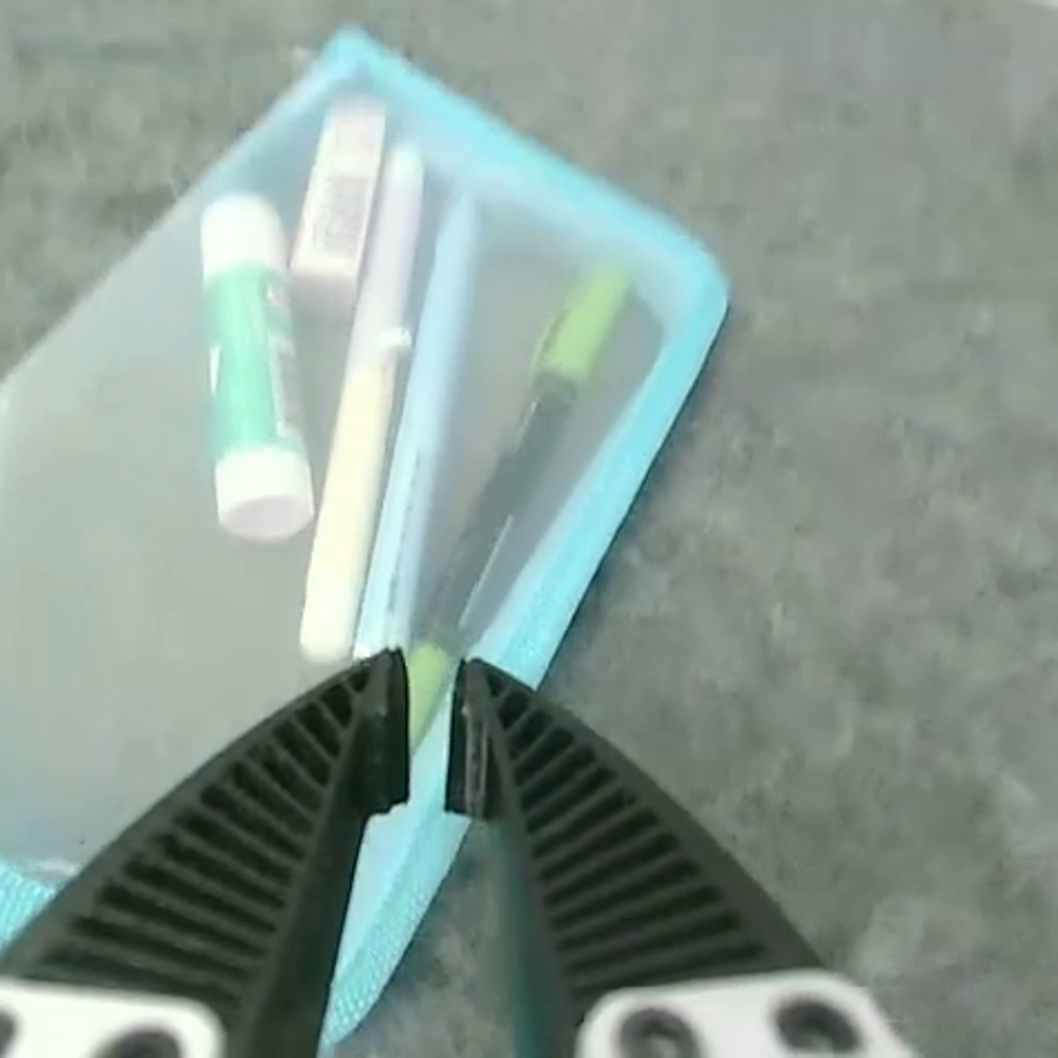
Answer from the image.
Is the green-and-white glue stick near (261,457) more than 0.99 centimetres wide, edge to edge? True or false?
True.
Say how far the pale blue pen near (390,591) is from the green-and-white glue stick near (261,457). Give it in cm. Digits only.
4.3
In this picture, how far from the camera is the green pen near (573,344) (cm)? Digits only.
26.2
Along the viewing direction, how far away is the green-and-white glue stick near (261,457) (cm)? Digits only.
22.9
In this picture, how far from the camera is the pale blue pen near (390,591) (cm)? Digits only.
22.3
